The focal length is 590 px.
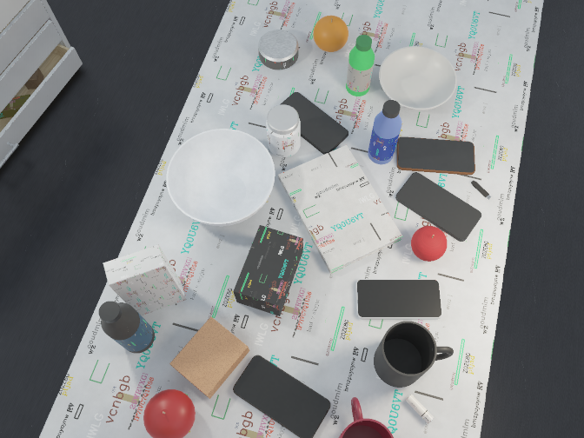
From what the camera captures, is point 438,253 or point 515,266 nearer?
point 438,253

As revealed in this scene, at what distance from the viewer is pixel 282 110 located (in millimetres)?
1087

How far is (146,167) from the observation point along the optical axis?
189.2cm

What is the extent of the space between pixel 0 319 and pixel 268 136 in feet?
3.524

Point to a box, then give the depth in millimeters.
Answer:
(268, 270), 993 millimeters

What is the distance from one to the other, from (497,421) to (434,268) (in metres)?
0.733

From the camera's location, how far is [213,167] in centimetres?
114.0

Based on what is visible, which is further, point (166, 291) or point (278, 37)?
point (278, 37)

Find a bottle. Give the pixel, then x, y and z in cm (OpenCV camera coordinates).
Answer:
(360, 67), at (13.2, -29.3, 113.1)

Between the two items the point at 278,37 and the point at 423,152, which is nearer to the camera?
the point at 423,152

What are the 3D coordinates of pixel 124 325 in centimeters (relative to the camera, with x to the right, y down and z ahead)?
(-25.0, 15.9, 88.8)

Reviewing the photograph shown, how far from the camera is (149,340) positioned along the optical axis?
0.992 metres

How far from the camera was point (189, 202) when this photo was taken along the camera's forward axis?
109.4cm

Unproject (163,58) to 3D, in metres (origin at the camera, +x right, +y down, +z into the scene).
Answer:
(-0.447, -0.560, 2.069)

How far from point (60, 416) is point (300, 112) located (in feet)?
2.302

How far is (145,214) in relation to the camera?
3.648 feet

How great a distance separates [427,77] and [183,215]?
0.579 meters

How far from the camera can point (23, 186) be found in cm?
187.0

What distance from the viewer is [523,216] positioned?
5.910 ft

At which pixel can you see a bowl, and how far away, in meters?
(417, 77), 1.228 meters
